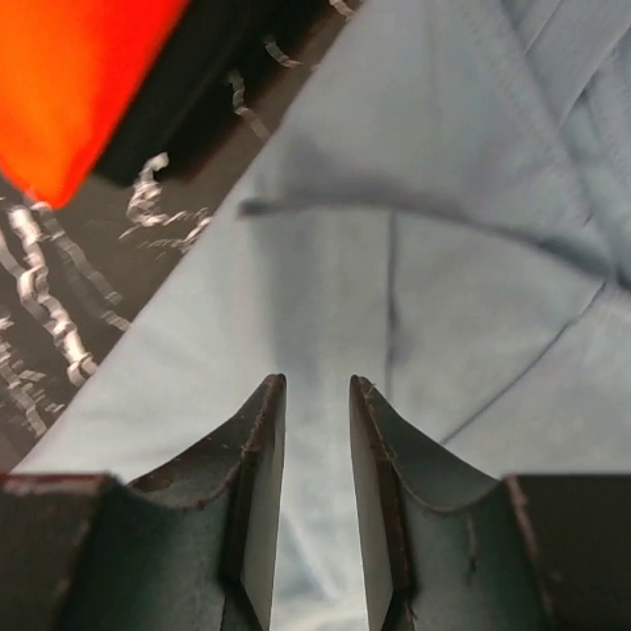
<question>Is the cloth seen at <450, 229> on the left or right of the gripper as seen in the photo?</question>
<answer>right</answer>
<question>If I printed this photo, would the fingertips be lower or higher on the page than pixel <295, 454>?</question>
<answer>higher</answer>
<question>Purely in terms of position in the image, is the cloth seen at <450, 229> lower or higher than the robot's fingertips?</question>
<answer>higher</answer>
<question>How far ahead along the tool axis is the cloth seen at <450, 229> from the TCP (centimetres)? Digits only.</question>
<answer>5.9</answer>
